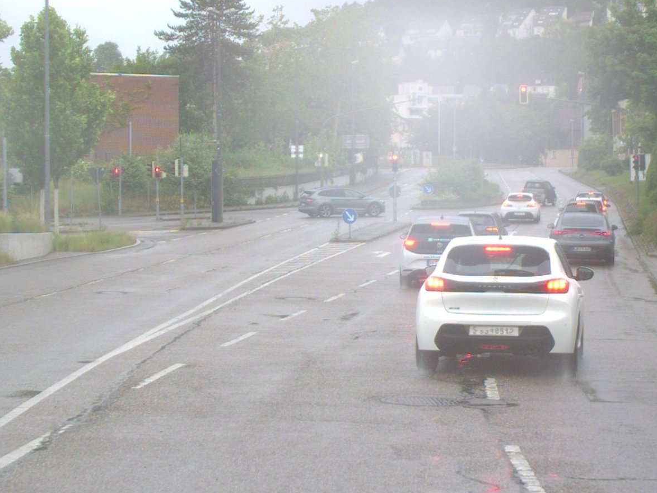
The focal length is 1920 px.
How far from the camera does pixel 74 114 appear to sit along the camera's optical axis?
62.4 meters

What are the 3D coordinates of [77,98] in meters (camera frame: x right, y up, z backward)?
(-8.16, 4.78, -62.36)

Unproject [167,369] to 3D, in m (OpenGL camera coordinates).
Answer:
(-1.62, -1.23, -19.26)

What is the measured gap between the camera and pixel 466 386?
18.3 m

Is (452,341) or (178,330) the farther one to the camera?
(178,330)

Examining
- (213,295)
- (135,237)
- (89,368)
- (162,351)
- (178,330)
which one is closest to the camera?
(89,368)

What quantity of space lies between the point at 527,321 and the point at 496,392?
1.78 metres

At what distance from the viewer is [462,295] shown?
19.3m

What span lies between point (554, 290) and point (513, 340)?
649 mm

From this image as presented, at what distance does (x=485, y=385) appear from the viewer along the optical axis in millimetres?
19071

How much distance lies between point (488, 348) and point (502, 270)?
78cm

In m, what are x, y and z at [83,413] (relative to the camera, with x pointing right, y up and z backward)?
(-1.94, -1.31, -15.15)

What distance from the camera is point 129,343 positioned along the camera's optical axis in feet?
75.7

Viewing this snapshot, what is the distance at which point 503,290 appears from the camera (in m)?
19.2

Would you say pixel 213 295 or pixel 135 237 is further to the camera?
pixel 135 237

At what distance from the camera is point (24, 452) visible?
12.4 m

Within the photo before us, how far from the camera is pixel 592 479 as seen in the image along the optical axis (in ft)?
39.0

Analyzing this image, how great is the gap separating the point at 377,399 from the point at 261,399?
1.10 m

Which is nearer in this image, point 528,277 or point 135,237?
point 528,277

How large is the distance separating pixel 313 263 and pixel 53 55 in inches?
677

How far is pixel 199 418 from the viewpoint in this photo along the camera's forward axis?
1500 cm

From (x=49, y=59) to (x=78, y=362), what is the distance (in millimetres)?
43793

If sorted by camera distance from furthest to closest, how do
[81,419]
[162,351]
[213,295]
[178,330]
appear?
[213,295] → [178,330] → [162,351] → [81,419]
